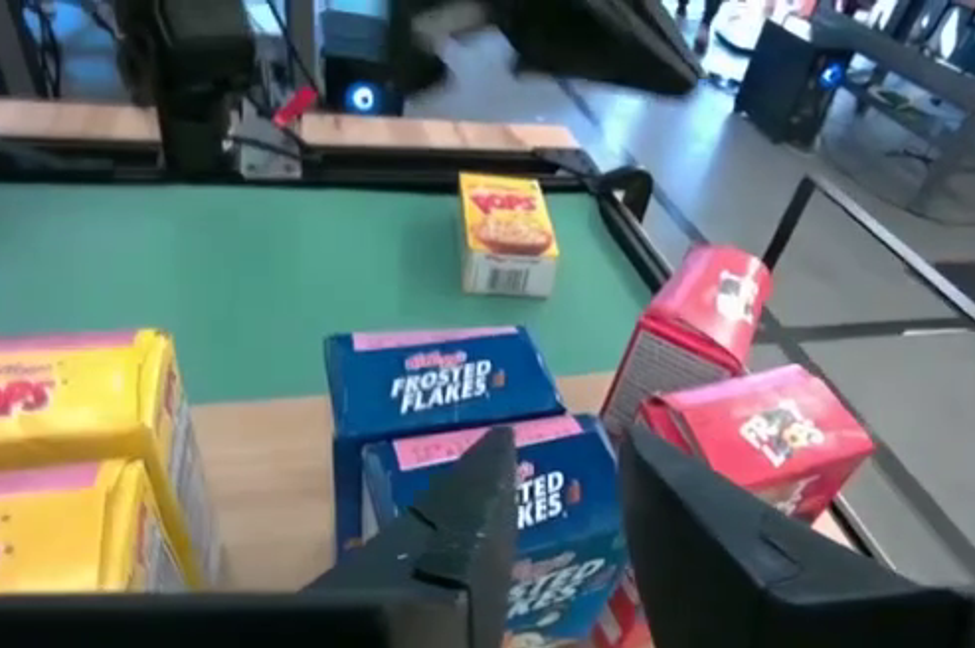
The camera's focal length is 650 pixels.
farther of the yellow box at pixel (x=509, y=230) and the blue box at pixel (x=416, y=382): The yellow box.
the yellow box at pixel (x=509, y=230) → the blue box at pixel (x=416, y=382) length: 33 cm.
gripper opening for the yellow box at pixel (x=509, y=230): 7 cm.
